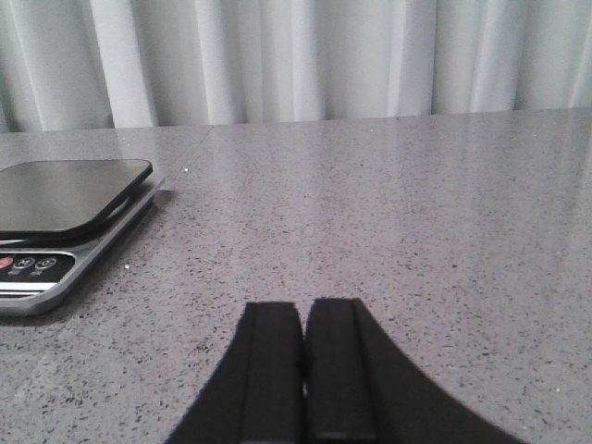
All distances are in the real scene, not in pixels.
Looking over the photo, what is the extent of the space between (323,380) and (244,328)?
0.022 meters

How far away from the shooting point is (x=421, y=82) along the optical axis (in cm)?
68.3

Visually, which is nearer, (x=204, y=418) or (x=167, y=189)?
(x=204, y=418)

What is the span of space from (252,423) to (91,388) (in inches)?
7.54

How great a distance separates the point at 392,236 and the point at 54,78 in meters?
0.586

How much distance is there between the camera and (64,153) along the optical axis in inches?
23.46

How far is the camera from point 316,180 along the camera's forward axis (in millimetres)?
465

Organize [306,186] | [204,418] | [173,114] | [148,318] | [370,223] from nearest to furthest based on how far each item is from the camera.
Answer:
[204,418]
[148,318]
[370,223]
[306,186]
[173,114]

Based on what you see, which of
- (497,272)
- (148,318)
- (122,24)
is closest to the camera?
(148,318)

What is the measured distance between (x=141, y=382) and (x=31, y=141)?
55.0 centimetres

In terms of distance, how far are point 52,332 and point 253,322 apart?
21.8cm

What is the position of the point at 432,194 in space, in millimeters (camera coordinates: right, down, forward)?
(128, -15, 420)

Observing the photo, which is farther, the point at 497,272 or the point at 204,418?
the point at 497,272

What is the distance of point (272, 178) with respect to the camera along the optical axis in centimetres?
47.6

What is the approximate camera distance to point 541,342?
0.242 metres

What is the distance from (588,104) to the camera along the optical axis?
0.690 meters

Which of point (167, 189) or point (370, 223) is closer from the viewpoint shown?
point (370, 223)

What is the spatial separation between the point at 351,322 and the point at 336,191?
34.3 cm

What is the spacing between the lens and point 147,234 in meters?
0.374

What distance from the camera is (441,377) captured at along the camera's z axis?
0.223 m

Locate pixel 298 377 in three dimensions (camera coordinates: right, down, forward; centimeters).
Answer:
(0.1, 2.9, 8.0)

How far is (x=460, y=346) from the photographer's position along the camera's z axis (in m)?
0.242

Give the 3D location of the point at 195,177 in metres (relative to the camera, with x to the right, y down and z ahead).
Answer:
(-0.105, -0.037, 0.493)
